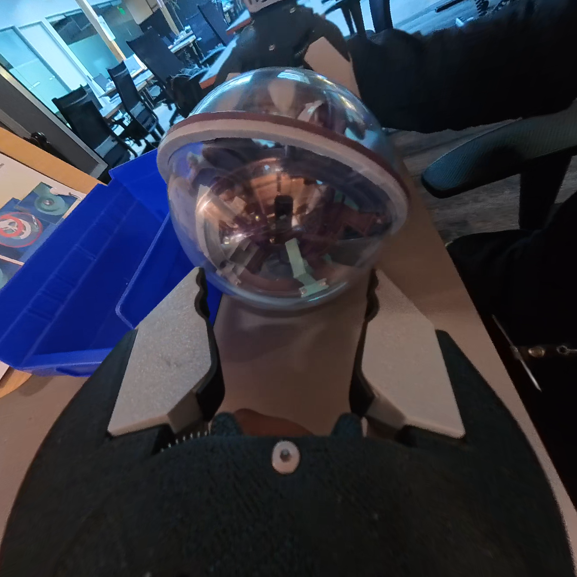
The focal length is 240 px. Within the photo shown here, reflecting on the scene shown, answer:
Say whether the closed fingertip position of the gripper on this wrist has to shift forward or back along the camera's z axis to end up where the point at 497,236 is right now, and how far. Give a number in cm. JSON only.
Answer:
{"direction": "forward", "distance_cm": 21.2}

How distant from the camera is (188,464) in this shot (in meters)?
0.049

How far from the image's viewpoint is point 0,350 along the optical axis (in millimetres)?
241

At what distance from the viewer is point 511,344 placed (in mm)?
272

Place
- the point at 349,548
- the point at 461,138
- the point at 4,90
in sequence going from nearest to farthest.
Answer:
the point at 349,548
the point at 4,90
the point at 461,138

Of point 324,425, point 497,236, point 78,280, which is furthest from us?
point 497,236

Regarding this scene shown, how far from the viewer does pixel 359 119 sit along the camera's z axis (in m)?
0.110

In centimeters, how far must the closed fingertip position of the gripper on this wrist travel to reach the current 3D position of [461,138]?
182.0

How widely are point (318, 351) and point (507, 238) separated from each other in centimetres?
35.5

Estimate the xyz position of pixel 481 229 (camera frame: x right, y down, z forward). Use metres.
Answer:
(0.828, -0.255, 1.040)

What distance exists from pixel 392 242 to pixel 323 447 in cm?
21.3

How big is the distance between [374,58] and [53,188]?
464mm

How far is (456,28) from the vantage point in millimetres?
261

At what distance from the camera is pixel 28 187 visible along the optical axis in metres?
0.337

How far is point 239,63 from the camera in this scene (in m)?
0.226

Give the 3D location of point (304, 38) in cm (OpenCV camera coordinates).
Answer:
(1.4, -21.7, 21.0)

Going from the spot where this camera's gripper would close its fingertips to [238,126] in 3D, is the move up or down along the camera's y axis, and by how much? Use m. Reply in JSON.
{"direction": "up", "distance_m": 0.040}

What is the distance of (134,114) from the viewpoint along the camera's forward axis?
9.919 feet

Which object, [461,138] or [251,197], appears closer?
[251,197]

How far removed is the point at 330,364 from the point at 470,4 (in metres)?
4.130

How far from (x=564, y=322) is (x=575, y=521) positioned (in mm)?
194

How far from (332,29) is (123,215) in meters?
0.359

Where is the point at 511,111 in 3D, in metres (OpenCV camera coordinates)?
(0.260, -0.207, 0.282)

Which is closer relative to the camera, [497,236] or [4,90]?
[497,236]

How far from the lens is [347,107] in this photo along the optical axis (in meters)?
0.110

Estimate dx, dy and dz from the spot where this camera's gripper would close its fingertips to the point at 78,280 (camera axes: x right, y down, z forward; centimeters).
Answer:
(-26.9, 0.5, 15.9)
